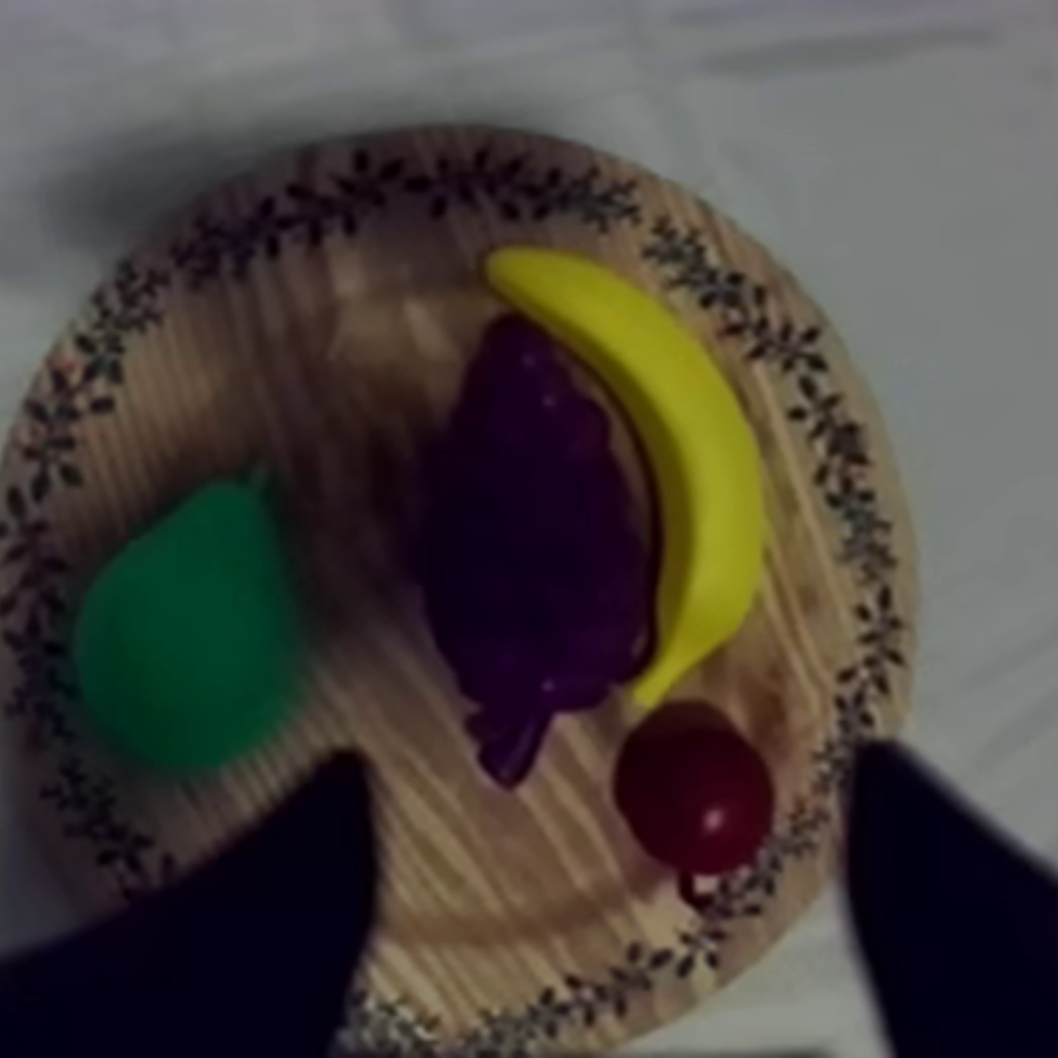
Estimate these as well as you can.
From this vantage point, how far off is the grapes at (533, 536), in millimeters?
292 mm

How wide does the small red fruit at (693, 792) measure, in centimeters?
4.7 cm

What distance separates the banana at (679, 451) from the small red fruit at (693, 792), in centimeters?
10.2 cm

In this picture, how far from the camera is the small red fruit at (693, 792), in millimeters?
325 mm

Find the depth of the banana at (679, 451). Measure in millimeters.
320 mm

